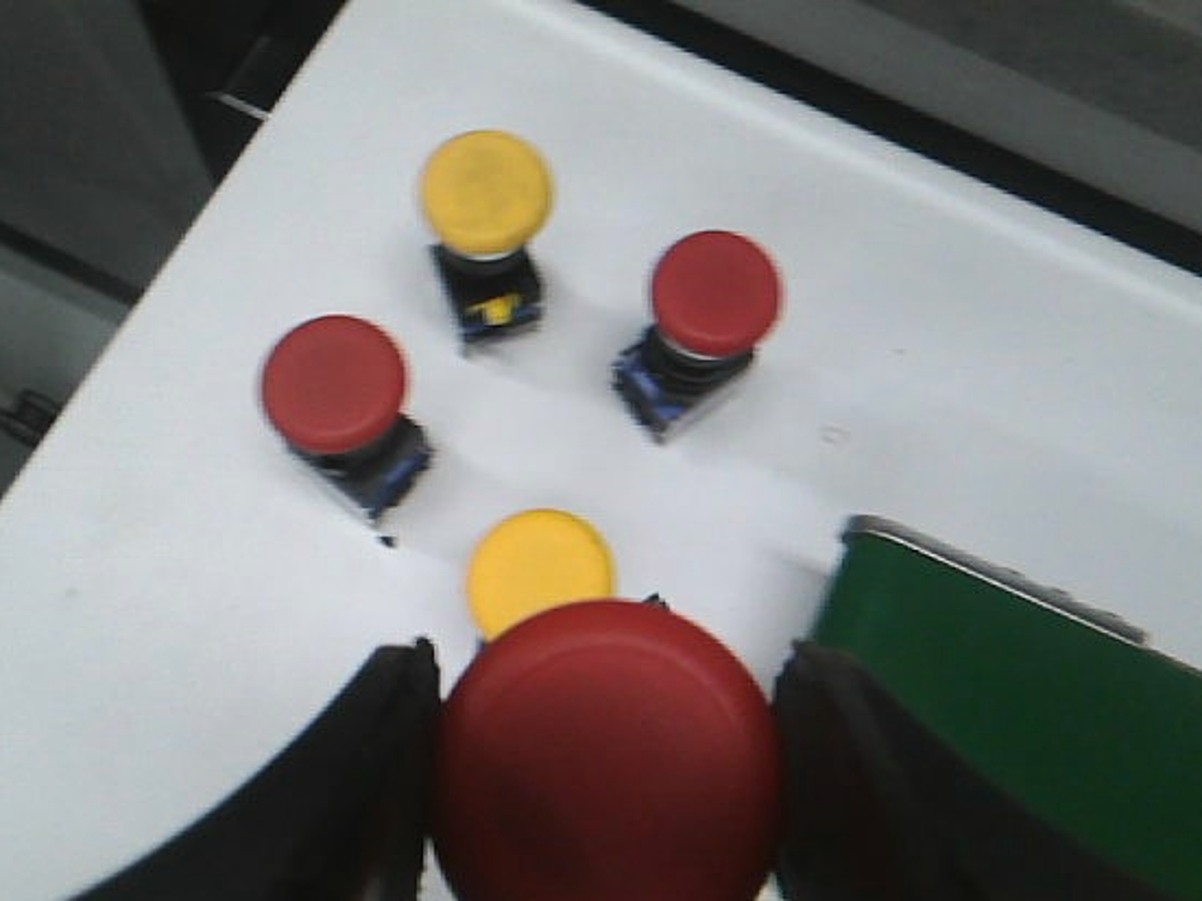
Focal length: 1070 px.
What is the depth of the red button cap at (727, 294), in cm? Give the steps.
Real size ≈ 3.5 cm
Edges: (653, 294), (779, 294)
Apparent size = 779 − 653 = 126 px
Depth = focal length × real size / apparent size = 1070 × 3.5 / 126 = 29.7 cm
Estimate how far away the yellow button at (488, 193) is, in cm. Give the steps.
Real size ≈ 3.6 cm
Edges: (422, 193), (550, 193)
Apparent size = 550 − 422 = 128 px
Depth = focal length × real size / apparent size = 1070 × 3.6 / 128 = 30.1 cm
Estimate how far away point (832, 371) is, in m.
0.37
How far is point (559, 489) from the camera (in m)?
0.35
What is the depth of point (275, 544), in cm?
33.9
